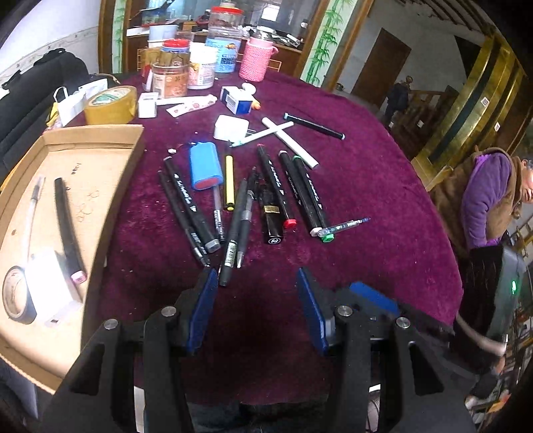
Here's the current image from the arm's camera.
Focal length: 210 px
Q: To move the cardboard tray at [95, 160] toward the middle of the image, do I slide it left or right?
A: right
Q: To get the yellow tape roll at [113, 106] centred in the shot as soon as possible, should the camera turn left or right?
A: left
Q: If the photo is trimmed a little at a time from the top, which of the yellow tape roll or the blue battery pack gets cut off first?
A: the yellow tape roll
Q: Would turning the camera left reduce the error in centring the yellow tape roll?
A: yes
